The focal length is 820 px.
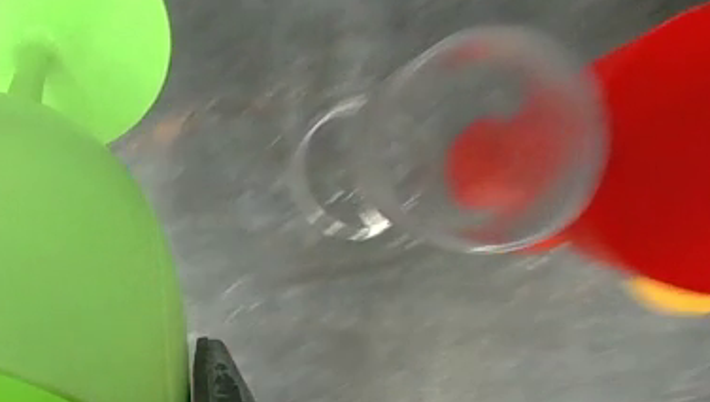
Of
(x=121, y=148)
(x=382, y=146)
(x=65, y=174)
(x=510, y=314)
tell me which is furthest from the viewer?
(x=510, y=314)

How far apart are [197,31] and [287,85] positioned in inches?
2.04

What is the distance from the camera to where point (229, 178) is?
0.400 meters

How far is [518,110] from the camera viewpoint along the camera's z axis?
0.209 metres

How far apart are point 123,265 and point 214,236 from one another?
0.291m

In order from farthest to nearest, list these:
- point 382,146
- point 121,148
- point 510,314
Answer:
point 510,314, point 121,148, point 382,146

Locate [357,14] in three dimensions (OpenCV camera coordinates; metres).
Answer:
(-0.001, -0.090, 0.409)

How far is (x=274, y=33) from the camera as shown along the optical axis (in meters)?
0.403

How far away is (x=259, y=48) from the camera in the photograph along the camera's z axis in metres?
0.402

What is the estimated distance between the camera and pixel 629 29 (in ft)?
1.402

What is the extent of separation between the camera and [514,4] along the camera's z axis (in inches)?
16.52

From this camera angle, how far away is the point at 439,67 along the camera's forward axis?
20.4cm

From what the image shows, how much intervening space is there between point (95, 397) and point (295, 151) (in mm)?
322

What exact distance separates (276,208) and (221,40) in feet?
0.283

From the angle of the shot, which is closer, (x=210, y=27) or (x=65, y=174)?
(x=65, y=174)

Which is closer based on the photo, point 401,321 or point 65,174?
point 65,174

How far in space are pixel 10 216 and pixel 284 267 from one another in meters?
0.304

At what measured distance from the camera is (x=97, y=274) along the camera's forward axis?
0.104m

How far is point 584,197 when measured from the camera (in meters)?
0.207

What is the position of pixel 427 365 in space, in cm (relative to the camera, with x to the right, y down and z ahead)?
(3.4, 8.2, 41.4)

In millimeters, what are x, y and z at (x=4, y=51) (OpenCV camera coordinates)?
(-97, -42, 216)

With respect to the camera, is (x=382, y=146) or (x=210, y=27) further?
(x=210, y=27)
